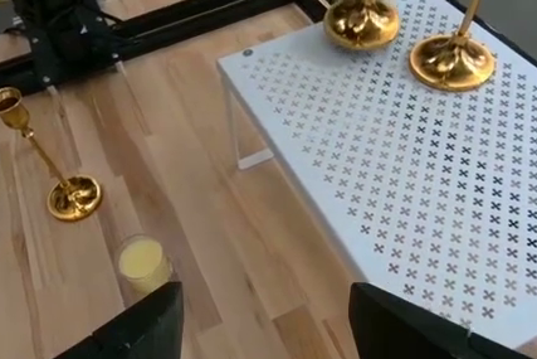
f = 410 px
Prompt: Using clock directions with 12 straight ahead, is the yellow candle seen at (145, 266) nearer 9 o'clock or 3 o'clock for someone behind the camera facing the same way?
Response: 9 o'clock

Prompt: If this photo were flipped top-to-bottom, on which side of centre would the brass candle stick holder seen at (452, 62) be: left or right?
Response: right

